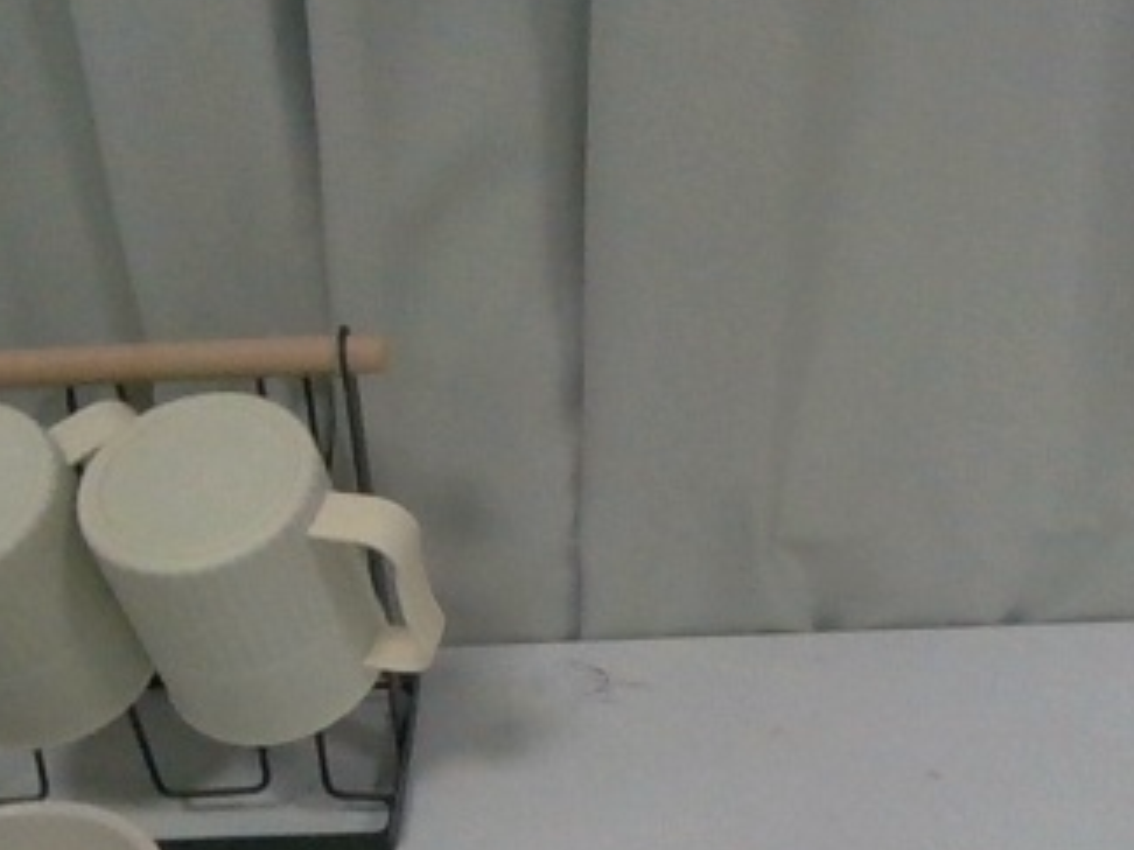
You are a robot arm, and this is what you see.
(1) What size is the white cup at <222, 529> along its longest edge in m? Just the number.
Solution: 0.118
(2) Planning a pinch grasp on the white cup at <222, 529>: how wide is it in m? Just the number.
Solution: 0.081
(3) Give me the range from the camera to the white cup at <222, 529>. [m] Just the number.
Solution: 0.415
